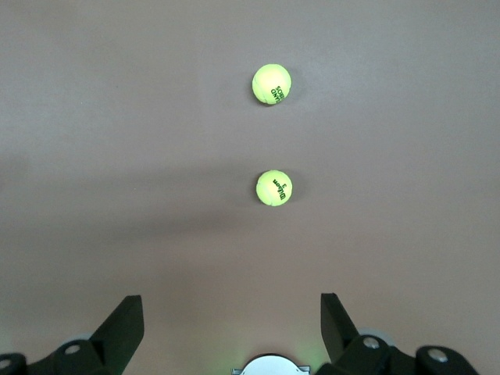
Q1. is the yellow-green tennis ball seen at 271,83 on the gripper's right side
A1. Yes

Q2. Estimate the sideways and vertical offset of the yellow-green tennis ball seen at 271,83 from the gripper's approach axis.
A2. Right 48 mm, up 195 mm

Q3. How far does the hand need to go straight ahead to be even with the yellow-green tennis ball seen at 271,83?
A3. Around 372 mm

